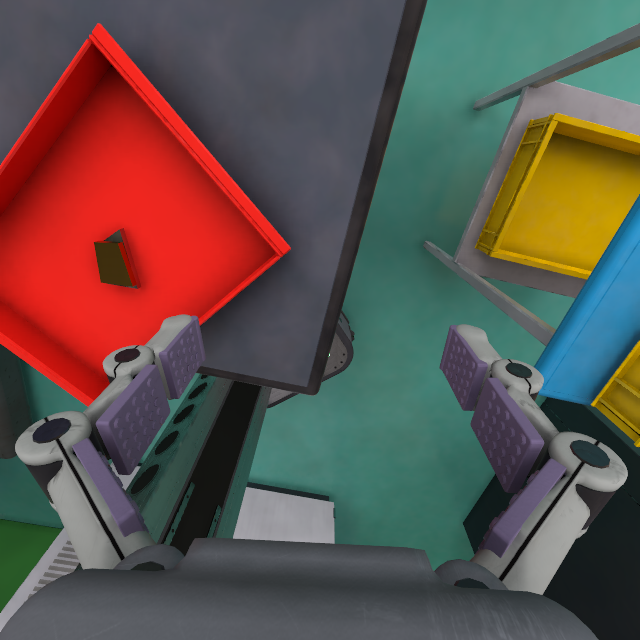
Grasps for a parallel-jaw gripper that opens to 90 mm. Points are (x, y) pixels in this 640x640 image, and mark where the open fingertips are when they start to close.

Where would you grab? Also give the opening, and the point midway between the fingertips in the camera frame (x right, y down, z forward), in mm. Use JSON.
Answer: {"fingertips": [[90, 262], [145, 259]], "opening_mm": 48, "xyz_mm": [-172, -50, 270]}

